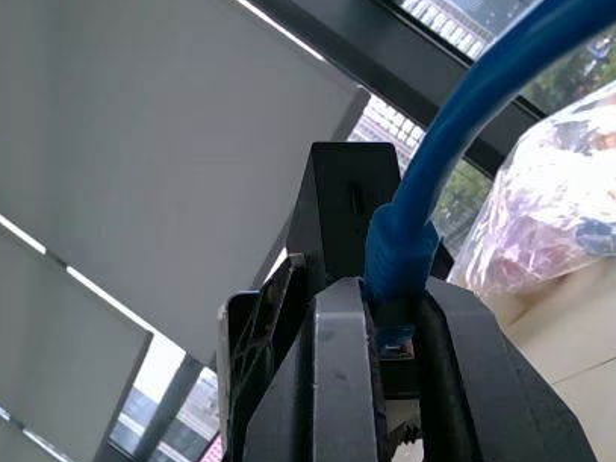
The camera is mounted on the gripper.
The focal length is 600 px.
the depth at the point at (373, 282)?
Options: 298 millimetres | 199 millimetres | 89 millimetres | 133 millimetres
89 millimetres
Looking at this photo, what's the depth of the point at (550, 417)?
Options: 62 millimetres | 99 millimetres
62 millimetres
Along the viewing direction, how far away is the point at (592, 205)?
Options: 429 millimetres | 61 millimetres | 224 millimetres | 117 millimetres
429 millimetres
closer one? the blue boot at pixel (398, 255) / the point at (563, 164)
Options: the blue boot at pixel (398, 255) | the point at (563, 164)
the blue boot at pixel (398, 255)
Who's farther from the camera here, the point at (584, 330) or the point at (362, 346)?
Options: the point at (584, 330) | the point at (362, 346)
the point at (584, 330)
